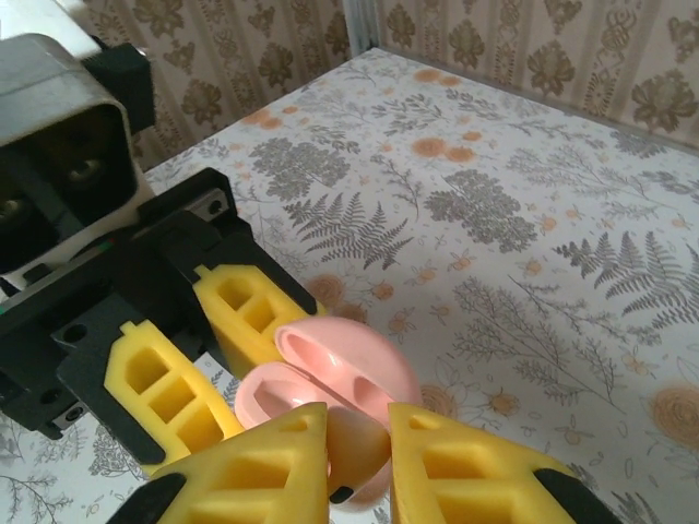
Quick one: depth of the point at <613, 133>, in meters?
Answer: The camera is separated from the point at <613, 133> by 0.484 meters.
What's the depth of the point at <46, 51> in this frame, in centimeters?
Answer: In this image, the depth of the point at <46, 51> is roughly 8.6 centimeters.
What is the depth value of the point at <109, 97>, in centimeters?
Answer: The range from the camera to the point at <109, 97> is 8.9 centimeters.
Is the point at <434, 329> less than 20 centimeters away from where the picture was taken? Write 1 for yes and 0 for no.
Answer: 0
